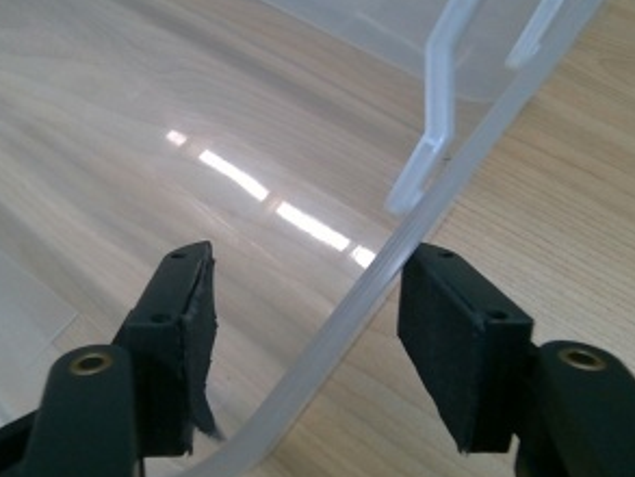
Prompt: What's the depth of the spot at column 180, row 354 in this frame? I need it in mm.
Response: Around 71 mm

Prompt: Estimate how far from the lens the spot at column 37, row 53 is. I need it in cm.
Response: Around 24.5 cm

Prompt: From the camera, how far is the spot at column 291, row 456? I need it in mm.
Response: Around 161 mm

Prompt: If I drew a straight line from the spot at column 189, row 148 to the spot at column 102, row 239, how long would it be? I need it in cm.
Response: Around 5.9 cm

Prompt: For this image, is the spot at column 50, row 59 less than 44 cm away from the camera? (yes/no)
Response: Yes

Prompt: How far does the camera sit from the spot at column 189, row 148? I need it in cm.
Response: Around 21.9 cm

